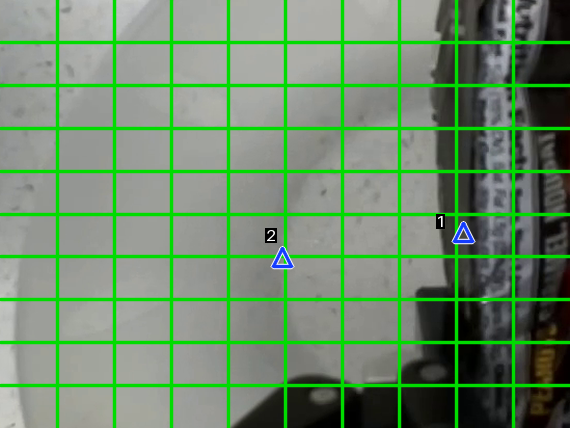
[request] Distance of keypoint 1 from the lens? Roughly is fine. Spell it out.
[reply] One hundred thirty-four millimetres.
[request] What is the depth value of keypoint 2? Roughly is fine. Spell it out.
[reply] Two hundred forty-two millimetres.
